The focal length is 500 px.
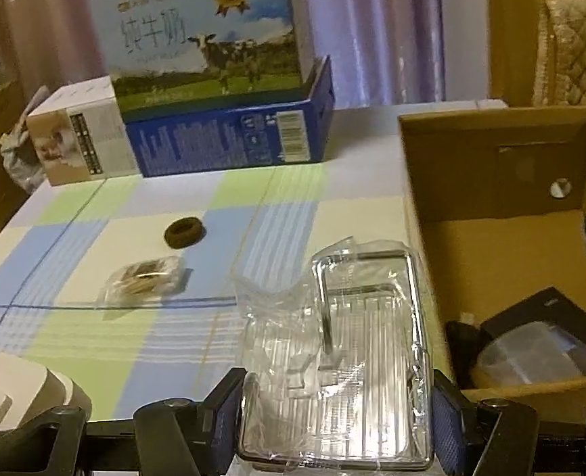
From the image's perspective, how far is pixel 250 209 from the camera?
62.7cm

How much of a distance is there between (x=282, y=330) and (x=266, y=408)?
0.023 m

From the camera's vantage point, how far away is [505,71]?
755mm

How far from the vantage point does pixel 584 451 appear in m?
0.075

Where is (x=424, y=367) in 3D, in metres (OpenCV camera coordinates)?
(0.034, 0.033, 0.125)

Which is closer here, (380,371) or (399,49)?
(380,371)

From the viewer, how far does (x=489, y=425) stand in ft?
0.294

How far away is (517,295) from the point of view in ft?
1.415

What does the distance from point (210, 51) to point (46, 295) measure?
0.369 meters

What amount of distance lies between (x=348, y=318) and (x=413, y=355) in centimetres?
2.1

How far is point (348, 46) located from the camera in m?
1.567

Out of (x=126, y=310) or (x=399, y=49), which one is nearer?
(x=126, y=310)

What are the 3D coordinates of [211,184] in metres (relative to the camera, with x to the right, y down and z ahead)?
(-0.114, -0.074, 0.700)

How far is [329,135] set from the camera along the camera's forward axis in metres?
0.763

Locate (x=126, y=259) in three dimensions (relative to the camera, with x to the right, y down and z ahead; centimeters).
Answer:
(-20.0, 2.5, 58.8)

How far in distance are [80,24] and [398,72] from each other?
1.169m

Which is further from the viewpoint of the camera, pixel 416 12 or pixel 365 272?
pixel 416 12

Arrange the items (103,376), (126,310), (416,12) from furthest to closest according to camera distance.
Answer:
(416,12)
(126,310)
(103,376)

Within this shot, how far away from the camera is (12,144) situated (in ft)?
4.087

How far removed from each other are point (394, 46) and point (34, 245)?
1.260m

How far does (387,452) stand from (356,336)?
33 millimetres

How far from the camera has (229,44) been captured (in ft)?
2.023

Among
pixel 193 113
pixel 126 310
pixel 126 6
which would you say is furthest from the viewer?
pixel 193 113
